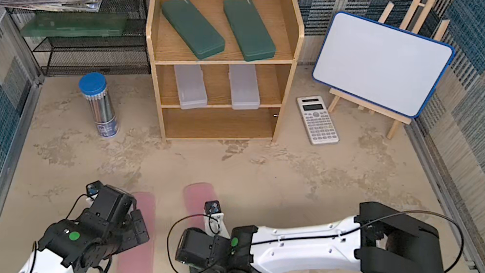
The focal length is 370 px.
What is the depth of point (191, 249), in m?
0.642
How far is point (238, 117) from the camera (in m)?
1.079
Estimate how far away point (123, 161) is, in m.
1.019
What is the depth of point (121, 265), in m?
0.841
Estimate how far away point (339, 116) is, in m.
1.108
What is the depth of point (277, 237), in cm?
56.3
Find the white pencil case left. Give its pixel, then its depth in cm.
(191, 87), 93.3 cm
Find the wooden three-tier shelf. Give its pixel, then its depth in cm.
(217, 40), 81.6 cm
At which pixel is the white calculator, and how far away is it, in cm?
(317, 121), 107.6 cm
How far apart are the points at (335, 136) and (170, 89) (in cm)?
48.7
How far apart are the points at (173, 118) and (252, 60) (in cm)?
35.9
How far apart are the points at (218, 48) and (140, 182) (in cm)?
42.4
